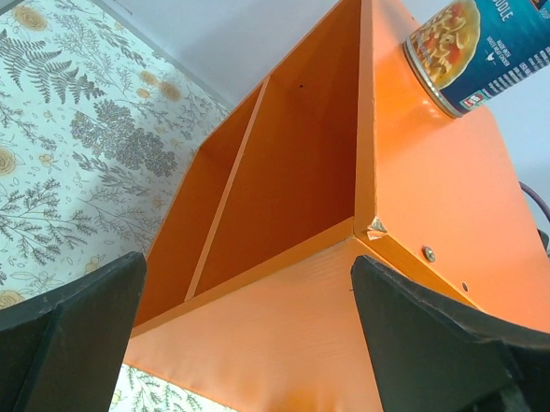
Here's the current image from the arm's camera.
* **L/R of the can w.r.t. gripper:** Right.
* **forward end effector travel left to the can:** 17.6 cm.
